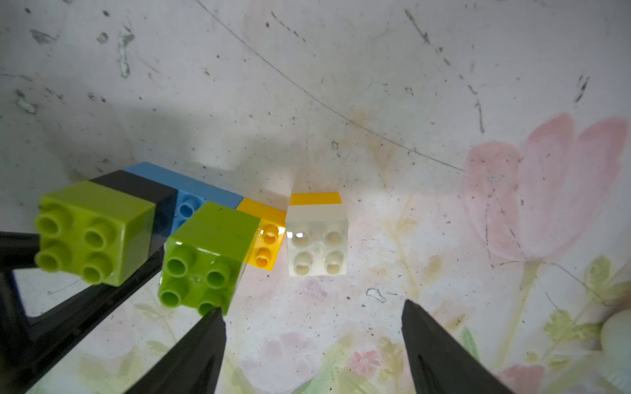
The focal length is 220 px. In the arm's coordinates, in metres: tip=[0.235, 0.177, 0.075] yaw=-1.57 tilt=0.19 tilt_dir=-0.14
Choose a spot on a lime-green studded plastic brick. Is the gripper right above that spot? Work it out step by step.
Lime-green studded plastic brick: pixel (209, 247)
Going straight down, the gripper lands at: (312, 280)
Gap right in the picture: about -0.045 m
Gap up in the picture: about 0.028 m
Picture right, in the arm's axes = (cos(yaw), sin(yaw)) = (cos(-1.57), sin(-1.57)) = (0.001, -1.000)
Picture up, in the arm's axes = (-sin(yaw), cos(yaw)) = (1.000, 0.001)
Move = gap right * picture right + gap up * picture up = -0.045 * (0.001, -1.000) + 0.028 * (1.000, 0.001) = (0.028, 0.045) m
Goal = tip + move = (0.235, 0.177) + (0.028, 0.045) = (0.263, 0.222) m
Distance to move = sqrt(0.028^2 + 0.045^2) = 0.053 m
Lined up (within 0.02 m)? 0.053 >= 0.02, so no
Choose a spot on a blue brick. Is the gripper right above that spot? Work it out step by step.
Blue brick: pixel (196, 192)
Going straight down, the gripper lands at: (312, 280)
Gap right in the picture: about -0.067 m
Gap up in the picture: about 0.041 m
Picture right, in the arm's axes = (cos(yaw), sin(yaw)) = (cos(-1.57), sin(-1.57)) = (0.001, -1.000)
Picture up, in the arm's axes = (-sin(yaw), cos(yaw)) = (1.000, 0.001)
Move = gap right * picture right + gap up * picture up = -0.067 * (0.001, -1.000) + 0.041 * (1.000, 0.001) = (0.041, 0.067) m
Goal = tip + move = (0.235, 0.177) + (0.041, 0.067) = (0.276, 0.244) m
Distance to move = sqrt(0.041^2 + 0.067^2) = 0.079 m
Lined up (within 0.02 m)? 0.079 >= 0.02, so no
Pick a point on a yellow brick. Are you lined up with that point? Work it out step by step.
Yellow brick: pixel (301, 199)
Going straight down, the gripper lands at: (312, 280)
Gap right in the picture: about -0.007 m
Gap up in the picture: about 0.034 m
Picture right, in the arm's axes = (cos(yaw), sin(yaw)) = (cos(-1.57), sin(-1.57)) = (0.001, -1.000)
Picture up, in the arm's axes = (-sin(yaw), cos(yaw)) = (1.000, 0.001)
Move = gap right * picture right + gap up * picture up = -0.007 * (0.001, -1.000) + 0.034 * (1.000, 0.001) = (0.034, 0.007) m
Goal = tip + move = (0.235, 0.177) + (0.034, 0.007) = (0.269, 0.184) m
Distance to move = sqrt(0.034^2 + 0.007^2) = 0.035 m
Lined up (within 0.02 m)? 0.035 >= 0.02, so no
